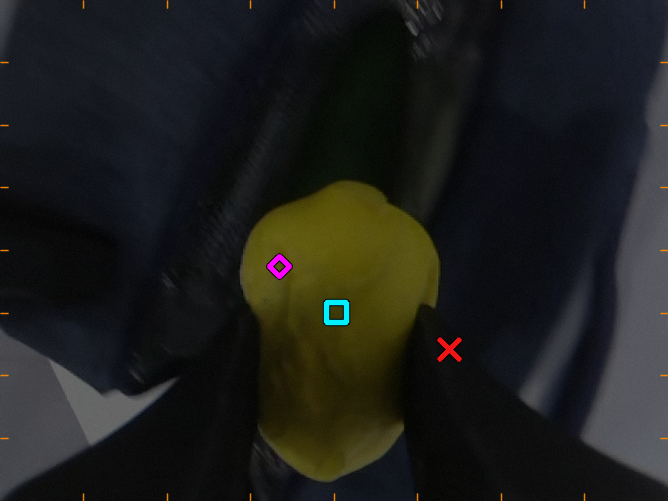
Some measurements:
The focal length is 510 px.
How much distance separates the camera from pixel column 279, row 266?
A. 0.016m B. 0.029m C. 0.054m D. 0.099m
D. 0.099m
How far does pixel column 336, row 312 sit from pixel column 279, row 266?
0.014m.
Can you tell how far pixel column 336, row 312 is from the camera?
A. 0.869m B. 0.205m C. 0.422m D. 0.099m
D. 0.099m
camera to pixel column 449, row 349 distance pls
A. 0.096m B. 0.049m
A. 0.096m
